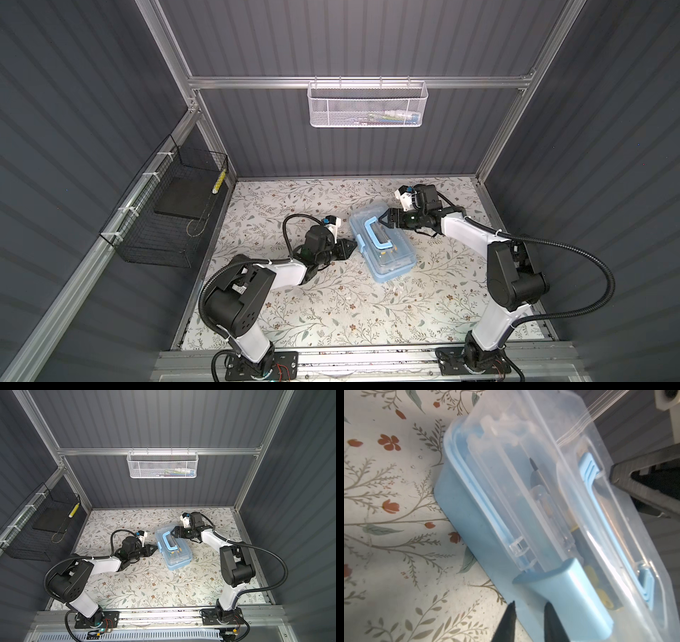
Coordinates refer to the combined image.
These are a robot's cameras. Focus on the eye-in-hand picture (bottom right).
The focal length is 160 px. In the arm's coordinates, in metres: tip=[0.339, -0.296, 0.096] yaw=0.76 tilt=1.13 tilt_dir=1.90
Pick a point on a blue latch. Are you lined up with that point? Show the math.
Blue latch: pixel (568, 596)
Spot straight below the gripper: (471, 613)
Error right in the image ≈ 0.003 m
Error up in the image ≈ 0.007 m
Image right, in the arm's axes = (cos(yaw), sin(yaw)) = (cos(0.76), sin(0.76)) = (0.725, 0.689)
Image up, in the arm's axes = (-sin(yaw), cos(yaw)) = (-0.689, 0.725)
Move = error right * image right + error up * image up = 0.003 * (0.725, 0.689) + 0.007 * (-0.689, 0.725) = (-0.003, 0.007) m
Target = tip + move = (0.339, -0.296) + (-0.003, 0.007) = (0.336, -0.289) m
Distance to move = sqrt((-0.003)^2 + 0.007^2) = 0.008 m
Lined up (within 0.02 m)? 0.008 < 0.02, so yes
